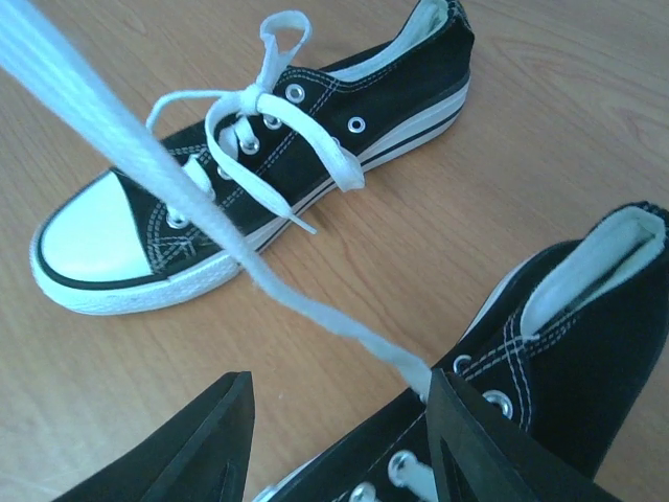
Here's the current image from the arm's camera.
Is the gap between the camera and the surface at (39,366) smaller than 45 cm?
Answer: Yes.
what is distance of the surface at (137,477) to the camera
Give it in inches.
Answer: 2.1 in.
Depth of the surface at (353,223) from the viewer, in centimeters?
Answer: 22.5 cm.
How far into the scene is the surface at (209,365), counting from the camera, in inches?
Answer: 7.7 in.
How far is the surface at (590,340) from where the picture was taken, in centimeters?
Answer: 15.5 cm.
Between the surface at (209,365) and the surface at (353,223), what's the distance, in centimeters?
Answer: 10.3 cm.
